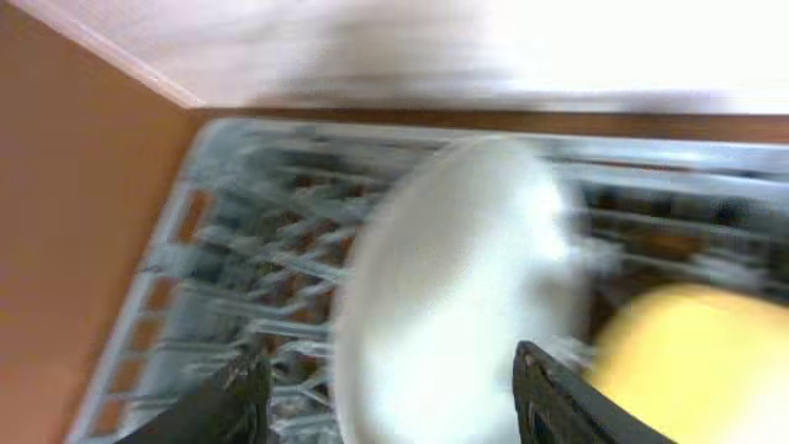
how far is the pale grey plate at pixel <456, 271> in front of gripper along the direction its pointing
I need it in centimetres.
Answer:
approx. 11.6 centimetres
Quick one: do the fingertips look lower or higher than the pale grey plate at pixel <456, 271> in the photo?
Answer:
lower
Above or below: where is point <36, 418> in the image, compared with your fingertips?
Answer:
below
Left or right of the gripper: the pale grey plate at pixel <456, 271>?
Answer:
right
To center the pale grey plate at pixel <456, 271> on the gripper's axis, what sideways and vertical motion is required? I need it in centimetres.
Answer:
right by 3.4 centimetres, then down by 4.9 centimetres
